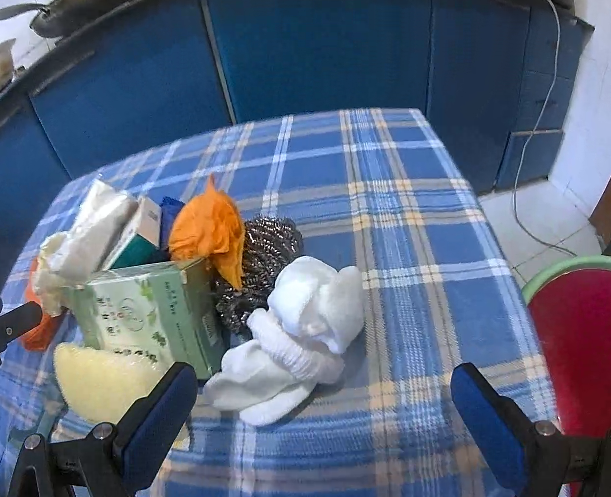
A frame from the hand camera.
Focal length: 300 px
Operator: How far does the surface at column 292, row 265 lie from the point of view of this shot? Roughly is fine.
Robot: About 119 mm
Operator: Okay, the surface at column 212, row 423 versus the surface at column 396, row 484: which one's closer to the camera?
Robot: The surface at column 396, row 484
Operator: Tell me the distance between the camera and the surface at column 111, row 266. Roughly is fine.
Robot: About 160 mm
